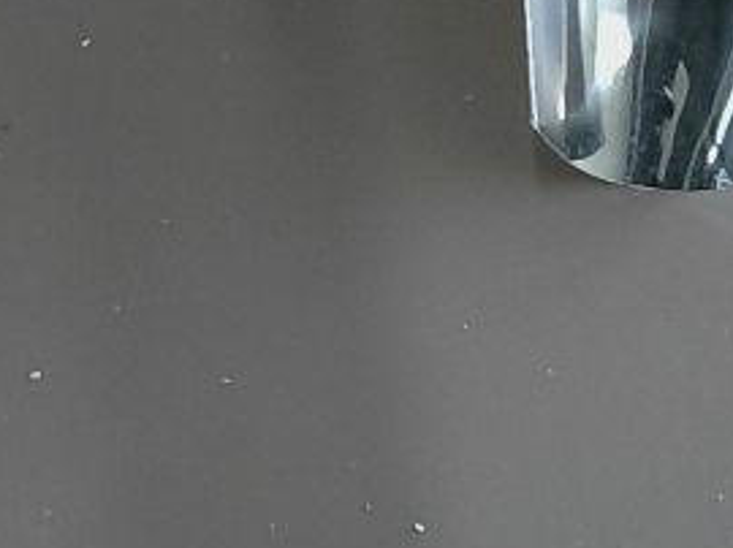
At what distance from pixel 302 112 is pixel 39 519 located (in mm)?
140

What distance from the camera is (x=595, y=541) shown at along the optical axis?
35.3cm

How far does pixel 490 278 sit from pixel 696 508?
8.6 cm

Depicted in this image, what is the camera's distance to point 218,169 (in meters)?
0.355

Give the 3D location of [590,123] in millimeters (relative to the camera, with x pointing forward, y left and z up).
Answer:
(326, -59, 40)

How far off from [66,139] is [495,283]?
12.8 cm

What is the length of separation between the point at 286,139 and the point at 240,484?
99 millimetres

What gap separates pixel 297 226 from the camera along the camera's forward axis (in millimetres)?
354

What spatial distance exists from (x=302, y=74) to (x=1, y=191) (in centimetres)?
9.3

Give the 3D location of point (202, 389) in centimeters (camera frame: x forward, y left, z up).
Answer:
(36.3, 4.6, -3.3)

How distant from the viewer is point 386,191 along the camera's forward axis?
35.0 centimetres

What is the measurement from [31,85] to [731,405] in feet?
0.708

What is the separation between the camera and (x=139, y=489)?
369mm

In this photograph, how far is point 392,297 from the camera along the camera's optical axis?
0.353 metres

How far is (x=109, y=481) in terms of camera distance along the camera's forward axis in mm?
370

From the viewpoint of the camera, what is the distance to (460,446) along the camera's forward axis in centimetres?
35.5

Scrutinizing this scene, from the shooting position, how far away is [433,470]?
357 millimetres

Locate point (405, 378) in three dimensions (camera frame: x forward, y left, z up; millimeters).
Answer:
(355, -11, -29)
